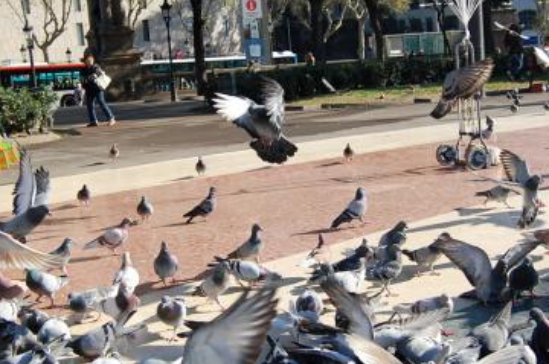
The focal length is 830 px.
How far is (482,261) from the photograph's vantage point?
206 inches

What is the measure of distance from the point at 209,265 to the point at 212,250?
680mm

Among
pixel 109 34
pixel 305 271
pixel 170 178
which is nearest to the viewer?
pixel 305 271

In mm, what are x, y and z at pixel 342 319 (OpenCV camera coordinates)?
(330, 666, 4026)

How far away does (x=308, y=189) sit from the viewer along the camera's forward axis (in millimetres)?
9987

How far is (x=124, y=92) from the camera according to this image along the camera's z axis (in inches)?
1348

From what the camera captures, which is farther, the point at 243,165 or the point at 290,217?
the point at 243,165

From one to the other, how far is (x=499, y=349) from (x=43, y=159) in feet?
42.9

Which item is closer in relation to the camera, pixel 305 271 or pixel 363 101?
pixel 305 271

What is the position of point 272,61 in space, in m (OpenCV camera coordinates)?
(-0.17, -8.99, 61.87)

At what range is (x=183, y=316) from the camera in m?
5.21

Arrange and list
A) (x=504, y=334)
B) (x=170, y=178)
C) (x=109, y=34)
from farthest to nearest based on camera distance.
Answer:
(x=109, y=34), (x=170, y=178), (x=504, y=334)

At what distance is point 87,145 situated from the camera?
17893 millimetres

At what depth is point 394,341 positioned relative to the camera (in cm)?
414

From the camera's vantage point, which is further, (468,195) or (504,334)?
(468,195)

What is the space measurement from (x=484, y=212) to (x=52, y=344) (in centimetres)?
468

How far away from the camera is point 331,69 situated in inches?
1134

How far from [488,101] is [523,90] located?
11.1 ft

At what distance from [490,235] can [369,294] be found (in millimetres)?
1774

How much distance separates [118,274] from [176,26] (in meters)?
65.8

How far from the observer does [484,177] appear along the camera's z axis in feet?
32.4

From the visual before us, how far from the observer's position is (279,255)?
6.90 m

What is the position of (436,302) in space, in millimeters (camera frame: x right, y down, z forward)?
(975, 723, 4969)
